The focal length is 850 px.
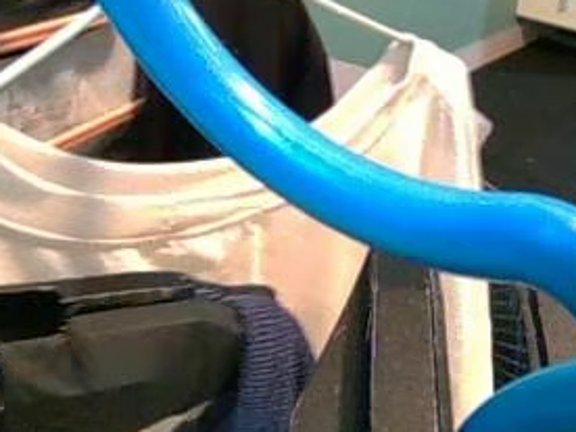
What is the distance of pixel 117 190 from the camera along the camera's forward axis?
12.42 inches

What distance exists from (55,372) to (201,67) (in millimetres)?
130

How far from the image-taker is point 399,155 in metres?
0.38

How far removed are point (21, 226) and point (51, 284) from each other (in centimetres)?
11.2

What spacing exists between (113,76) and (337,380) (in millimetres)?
318

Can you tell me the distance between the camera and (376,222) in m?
0.06

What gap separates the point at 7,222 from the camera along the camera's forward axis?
29.1cm

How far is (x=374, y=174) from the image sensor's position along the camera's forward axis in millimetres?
61

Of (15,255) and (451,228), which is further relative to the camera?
(15,255)

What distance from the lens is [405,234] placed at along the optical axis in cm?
6.0

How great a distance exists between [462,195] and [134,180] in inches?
10.52

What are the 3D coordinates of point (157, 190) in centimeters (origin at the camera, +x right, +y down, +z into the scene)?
(-4.8, -1.0, 32.5)

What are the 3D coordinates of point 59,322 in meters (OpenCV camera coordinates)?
(-0.048, 0.022, 0.189)

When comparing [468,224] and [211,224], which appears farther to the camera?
[211,224]

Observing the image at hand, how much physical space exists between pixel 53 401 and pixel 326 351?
111mm

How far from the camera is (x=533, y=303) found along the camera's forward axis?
82 mm

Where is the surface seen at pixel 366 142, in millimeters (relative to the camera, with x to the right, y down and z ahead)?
(36, -33, 373)

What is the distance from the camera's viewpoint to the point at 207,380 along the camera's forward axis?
21.0cm

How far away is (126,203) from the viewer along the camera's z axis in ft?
1.04
